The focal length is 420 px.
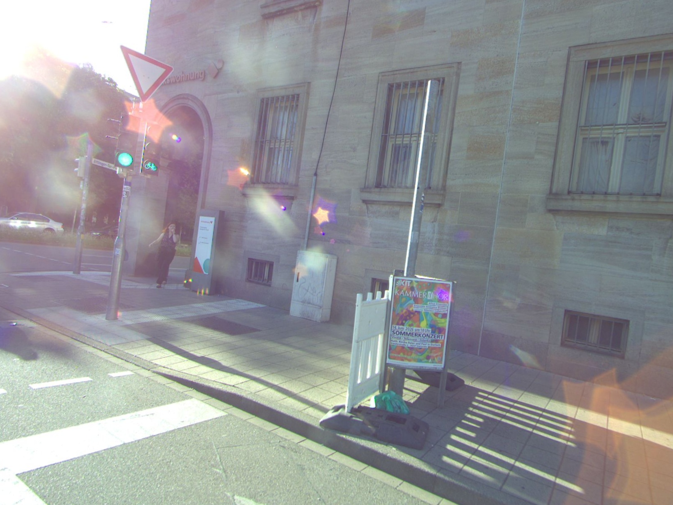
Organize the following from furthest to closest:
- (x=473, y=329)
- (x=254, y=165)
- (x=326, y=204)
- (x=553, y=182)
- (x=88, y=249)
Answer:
1. (x=88, y=249)
2. (x=254, y=165)
3. (x=326, y=204)
4. (x=473, y=329)
5. (x=553, y=182)

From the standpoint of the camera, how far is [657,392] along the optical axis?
17.2 feet

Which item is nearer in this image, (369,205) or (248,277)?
(369,205)

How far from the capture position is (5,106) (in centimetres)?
3384

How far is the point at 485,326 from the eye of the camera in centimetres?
659

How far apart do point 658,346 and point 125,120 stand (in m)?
8.28

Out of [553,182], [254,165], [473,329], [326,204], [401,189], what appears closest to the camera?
[553,182]

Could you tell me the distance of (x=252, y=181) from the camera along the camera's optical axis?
9756 mm

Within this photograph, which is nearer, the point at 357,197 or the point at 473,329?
the point at 473,329

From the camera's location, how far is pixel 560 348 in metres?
5.90

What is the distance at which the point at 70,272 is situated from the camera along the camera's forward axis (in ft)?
41.8

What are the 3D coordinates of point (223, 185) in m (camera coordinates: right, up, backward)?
(-2.75, 1.57, -10.47)

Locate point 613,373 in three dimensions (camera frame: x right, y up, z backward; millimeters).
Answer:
(3862, -1626, -5522)

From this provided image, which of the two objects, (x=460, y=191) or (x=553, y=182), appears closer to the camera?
(x=553, y=182)

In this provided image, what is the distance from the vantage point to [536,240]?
20.5ft

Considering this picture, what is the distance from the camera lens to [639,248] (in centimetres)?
547

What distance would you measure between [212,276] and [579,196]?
771 centimetres

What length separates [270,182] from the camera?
9444 mm

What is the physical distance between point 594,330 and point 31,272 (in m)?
13.7

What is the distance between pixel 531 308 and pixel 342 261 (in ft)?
11.9

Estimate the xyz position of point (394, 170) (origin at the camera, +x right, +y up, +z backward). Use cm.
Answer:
(114, 155, -811)

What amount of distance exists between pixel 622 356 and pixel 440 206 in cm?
347

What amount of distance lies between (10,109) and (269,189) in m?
35.7
